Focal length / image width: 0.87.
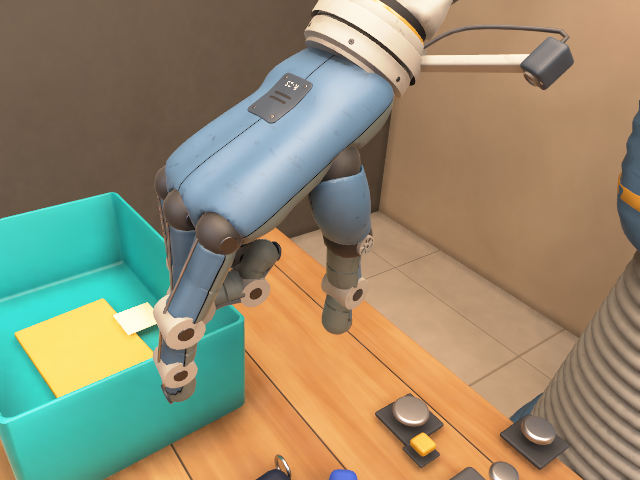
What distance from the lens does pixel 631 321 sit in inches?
37.20

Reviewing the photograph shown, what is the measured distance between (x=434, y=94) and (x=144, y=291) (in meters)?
1.653

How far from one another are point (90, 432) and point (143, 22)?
140.3cm

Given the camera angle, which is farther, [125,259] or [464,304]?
[464,304]

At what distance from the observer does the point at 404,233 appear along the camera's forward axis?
2474 mm

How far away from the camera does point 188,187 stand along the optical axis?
1.147 ft

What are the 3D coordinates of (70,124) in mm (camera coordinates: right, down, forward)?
(-731, -338, 1634)

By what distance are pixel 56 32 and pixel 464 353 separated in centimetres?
153.9

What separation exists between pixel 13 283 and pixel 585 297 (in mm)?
1711

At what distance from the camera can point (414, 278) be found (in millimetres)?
2177

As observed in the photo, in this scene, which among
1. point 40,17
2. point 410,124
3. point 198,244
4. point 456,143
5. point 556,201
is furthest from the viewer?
point 410,124

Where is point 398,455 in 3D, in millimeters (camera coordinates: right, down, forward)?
(86, 236, 610)

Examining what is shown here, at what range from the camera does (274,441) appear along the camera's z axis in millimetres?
616

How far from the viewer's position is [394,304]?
2.027m

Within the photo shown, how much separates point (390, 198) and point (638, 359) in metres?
1.674

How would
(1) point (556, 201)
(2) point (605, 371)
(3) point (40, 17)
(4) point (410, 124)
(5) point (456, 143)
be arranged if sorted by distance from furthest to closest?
1. (4) point (410, 124)
2. (5) point (456, 143)
3. (1) point (556, 201)
4. (3) point (40, 17)
5. (2) point (605, 371)

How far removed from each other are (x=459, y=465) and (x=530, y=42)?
1561 millimetres

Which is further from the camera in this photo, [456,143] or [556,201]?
[456,143]

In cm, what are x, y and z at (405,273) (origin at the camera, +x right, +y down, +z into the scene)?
(33.8, 13.2, 220.3)

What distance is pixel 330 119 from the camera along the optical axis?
0.355 m

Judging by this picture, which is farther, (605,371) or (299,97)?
(605,371)

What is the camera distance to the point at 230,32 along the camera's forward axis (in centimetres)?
179.7

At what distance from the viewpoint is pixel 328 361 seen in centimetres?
72.9
